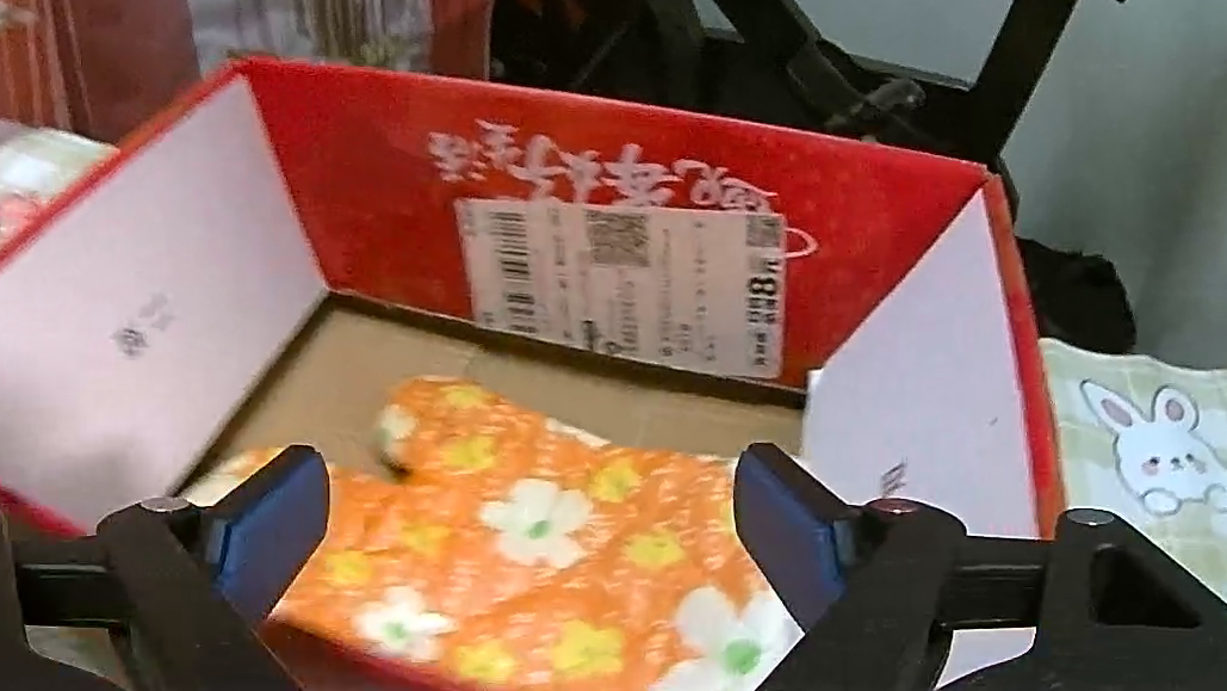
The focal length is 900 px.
**Guess the length of the white printed label. Answer in centimetres. Roughly is fine.**
13

**Checking: how far is the package at pixel (311,238) from the white printed label at pixel (669,285) (centimetres)? Roughly is fine.**
16

